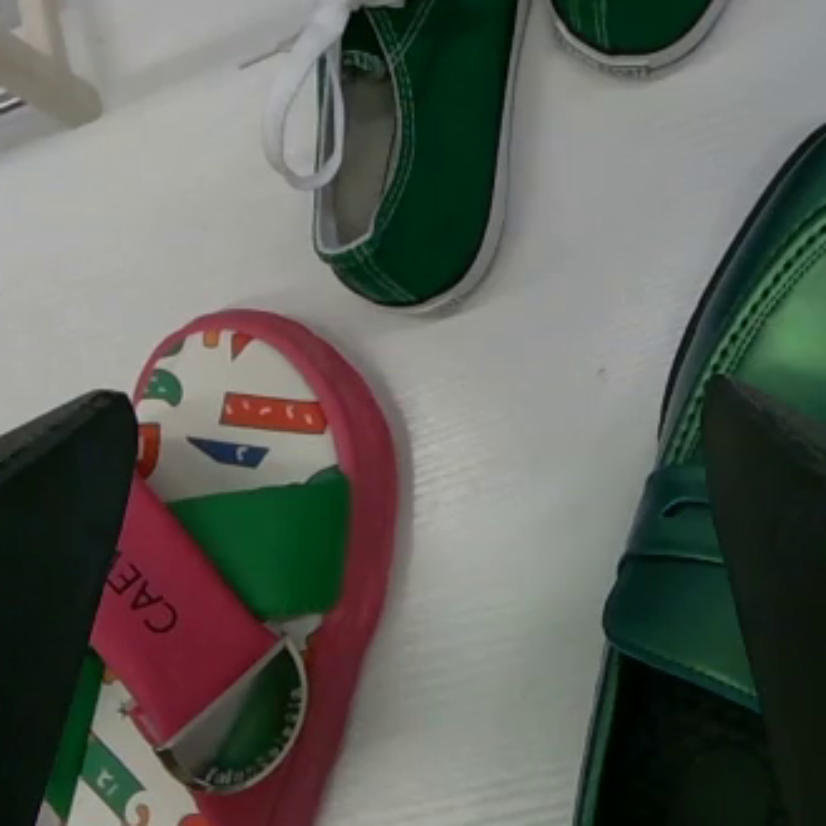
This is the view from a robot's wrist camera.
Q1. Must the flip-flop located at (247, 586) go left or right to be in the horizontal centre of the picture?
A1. Right

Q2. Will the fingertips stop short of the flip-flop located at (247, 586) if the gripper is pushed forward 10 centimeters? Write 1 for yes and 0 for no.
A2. 0

